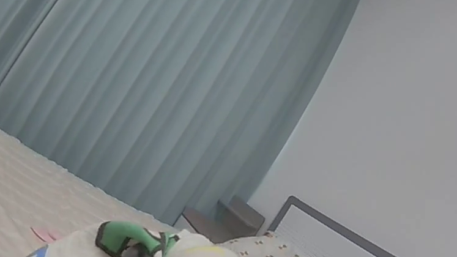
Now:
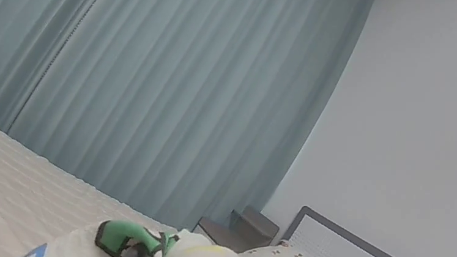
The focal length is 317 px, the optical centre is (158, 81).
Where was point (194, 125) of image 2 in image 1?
[174, 110]
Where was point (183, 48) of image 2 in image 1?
[163, 29]
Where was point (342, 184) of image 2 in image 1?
[330, 172]
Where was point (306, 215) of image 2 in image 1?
[293, 205]
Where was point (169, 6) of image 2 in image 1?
out of view
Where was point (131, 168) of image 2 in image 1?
[110, 153]
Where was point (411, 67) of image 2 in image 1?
[402, 51]
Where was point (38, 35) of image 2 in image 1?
[13, 16]
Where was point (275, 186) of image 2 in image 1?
[262, 175]
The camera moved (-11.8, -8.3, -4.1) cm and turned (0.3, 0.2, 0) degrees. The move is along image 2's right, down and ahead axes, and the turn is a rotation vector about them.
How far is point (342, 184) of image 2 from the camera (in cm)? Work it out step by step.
Match in image 1: (330, 172)
Lens distortion: too large to triangulate
Depth ≈ 162.4 cm
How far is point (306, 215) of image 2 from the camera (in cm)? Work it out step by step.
Match in image 1: (293, 205)
Lens distortion: too large to triangulate
Depth ≈ 168.7 cm
